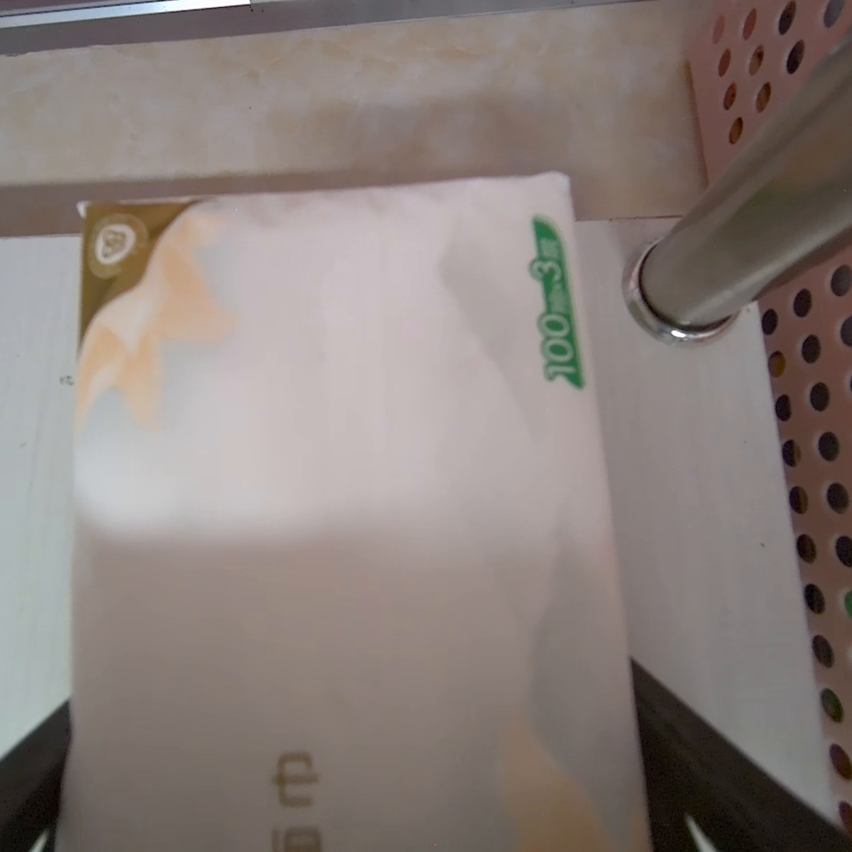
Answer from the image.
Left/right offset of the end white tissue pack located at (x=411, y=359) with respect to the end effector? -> Right: 0.3 inches.
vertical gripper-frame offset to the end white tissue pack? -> Up: 2.5 inches.
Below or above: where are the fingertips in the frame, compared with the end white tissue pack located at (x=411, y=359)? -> Below.
